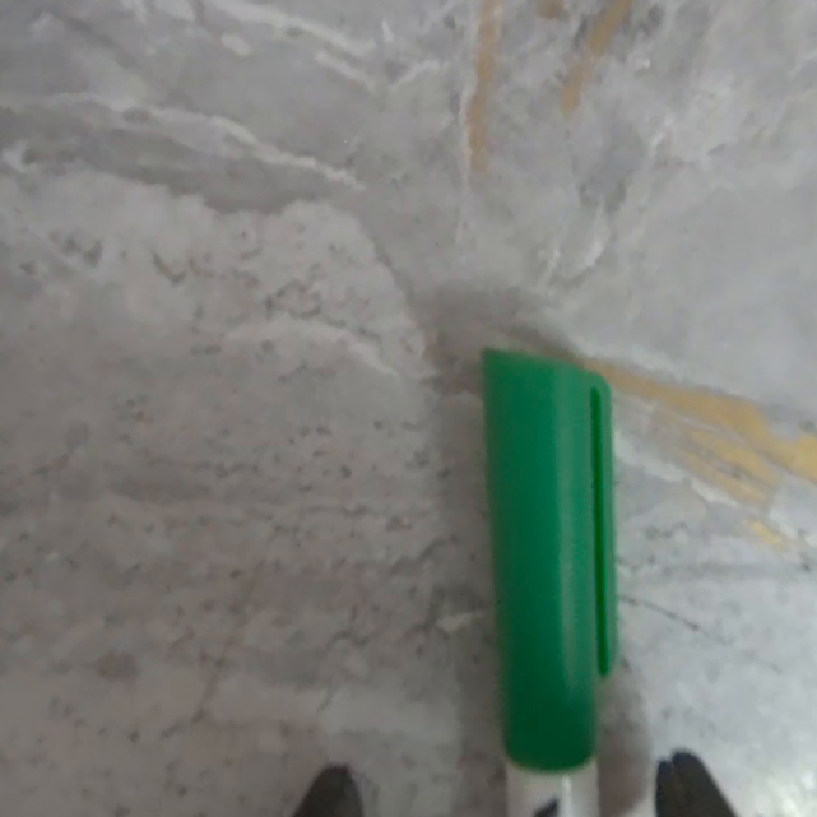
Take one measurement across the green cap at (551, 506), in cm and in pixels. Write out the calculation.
Physical size ~ 4.1 cm
Edges: (546, 360), (561, 771)
Apparent size = sqrt((561 - 546)**2 + (771 - 360)**2) = 411 px
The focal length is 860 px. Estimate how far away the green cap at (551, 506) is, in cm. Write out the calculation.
Distance from the camera = focal length * physical size / apparent size = 860 * 4.1 / 411 = 8.6 cm
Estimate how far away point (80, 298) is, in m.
0.091
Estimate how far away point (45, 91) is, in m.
0.090
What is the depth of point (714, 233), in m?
0.099
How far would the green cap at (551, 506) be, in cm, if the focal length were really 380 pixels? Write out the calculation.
Distance from the camera = focal length * physical size / apparent size = 380 * 4.1 / 411 = 3.8 cm
